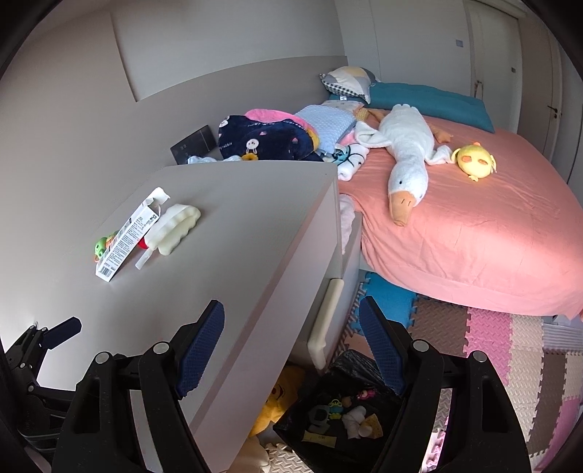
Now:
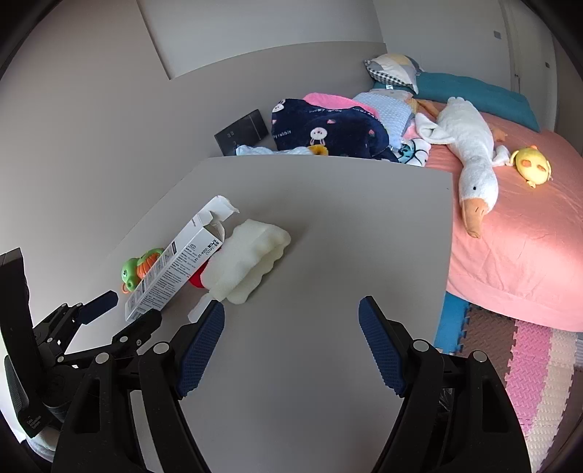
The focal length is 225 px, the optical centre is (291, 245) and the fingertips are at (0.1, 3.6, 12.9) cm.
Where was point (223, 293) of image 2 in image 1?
[155, 244]
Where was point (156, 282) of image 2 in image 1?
[117, 243]
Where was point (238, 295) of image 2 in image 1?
[165, 248]
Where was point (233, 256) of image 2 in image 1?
[162, 222]
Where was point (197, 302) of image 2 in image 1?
[141, 255]
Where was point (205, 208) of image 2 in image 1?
[150, 196]
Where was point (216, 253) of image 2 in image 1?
[155, 223]
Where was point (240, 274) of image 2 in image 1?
[164, 232]
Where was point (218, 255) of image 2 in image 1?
[155, 224]
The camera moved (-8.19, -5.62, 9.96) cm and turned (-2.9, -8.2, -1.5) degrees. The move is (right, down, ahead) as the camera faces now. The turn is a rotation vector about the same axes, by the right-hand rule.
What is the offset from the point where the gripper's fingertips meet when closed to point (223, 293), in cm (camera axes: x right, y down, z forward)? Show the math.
Match in image 1: (155, 244)
Lens distortion: noticeable, but triangulation still works here
Corrected for the turn = (155, 244) rotated by (2.9, 8.2, 1.5) degrees = (196, 230)
Disparity in y = 230 - 293 = -63 px
Pixels from centre = 230 - 245 = -15 px
Depth = (focal length * move down - pixels from centre * move ahead) / disparity = (225 * (-5.62) - (-15) * 9.96) / (-63) = (-1264.5 - (-149.4)) / (-63) = -1115.1 / (-63) = 17.7 cm
Right of the camera: about -5.5 cm
Down from the camera: about 3.9 cm
Offset = (right, down, depth) - fingertips = (-5.5, 3.9, 17.7) - (0.1, 3.6, 12.9) = (-5.6, 0.3, 4.8) cm
Between the fingers? no
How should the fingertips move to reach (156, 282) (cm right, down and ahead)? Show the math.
Match in image 1: (117, 243)
Lens distortion: too large to triangulate
Depth by eye: about 17.8 cm
Right of the camera: about -12.5 cm
Down from the camera: about 3.4 cm
Offset = (right, down, depth) - fingertips = (-12.5, 3.4, 17.8) - (0.1, 3.6, 12.9) = (-12.6, -0.2, 4.9) cm
Between the fingers? no
